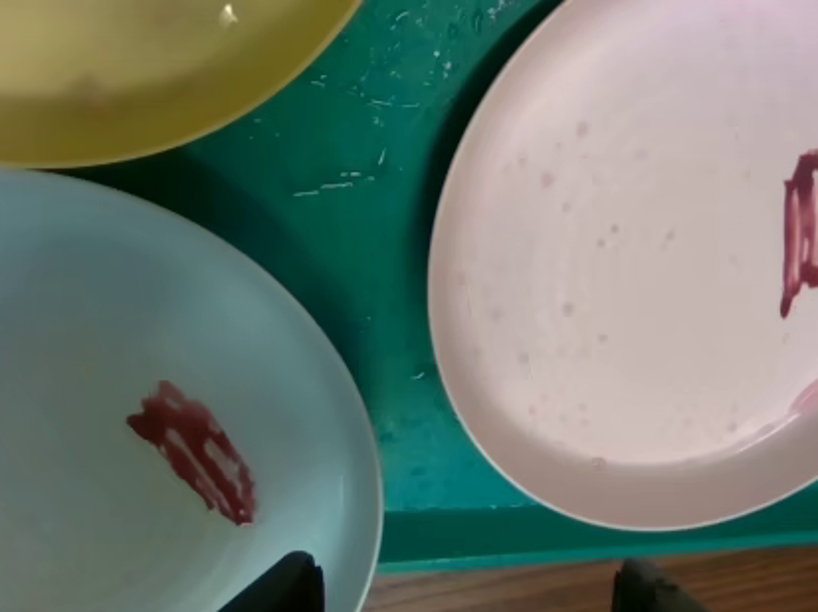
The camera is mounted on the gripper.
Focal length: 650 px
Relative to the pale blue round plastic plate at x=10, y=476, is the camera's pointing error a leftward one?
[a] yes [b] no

[b]

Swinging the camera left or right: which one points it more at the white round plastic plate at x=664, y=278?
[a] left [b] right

[b]

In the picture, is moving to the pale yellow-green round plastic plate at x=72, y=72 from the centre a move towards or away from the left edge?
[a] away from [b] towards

[b]

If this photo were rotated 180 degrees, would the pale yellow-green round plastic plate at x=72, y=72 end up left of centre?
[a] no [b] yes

[a]

